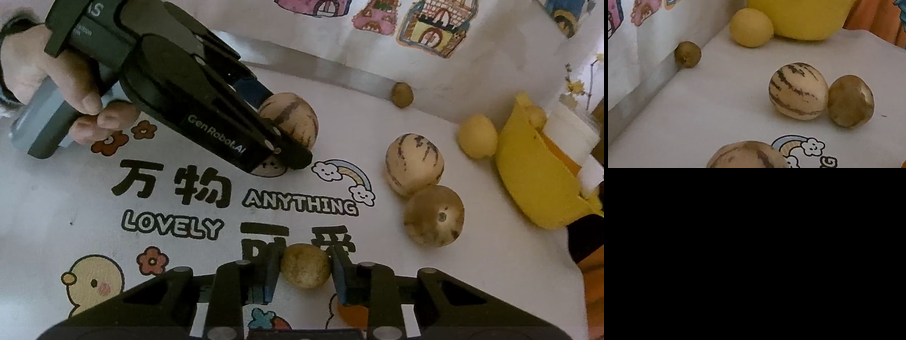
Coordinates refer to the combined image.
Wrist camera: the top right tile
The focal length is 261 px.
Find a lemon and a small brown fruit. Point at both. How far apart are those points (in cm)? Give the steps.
Lemon: at (750, 26), depth ≈ 34.2 cm
Small brown fruit: at (687, 54), depth ≈ 27.5 cm
Difference across the image ≈ 8.7 cm
Depth difference = 34.2 - 27.5 = 6.7 cm
Straight-line distance = √(difference across the image² + depth difference²) = √(8.7² + 6.7²) = 11.0 cm
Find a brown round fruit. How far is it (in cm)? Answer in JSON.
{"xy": [850, 100], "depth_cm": 21.7}
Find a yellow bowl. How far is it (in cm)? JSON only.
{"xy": [799, 7], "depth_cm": 34.5}
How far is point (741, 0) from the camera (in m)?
0.465
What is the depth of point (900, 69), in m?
0.383
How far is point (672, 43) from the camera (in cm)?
25.4
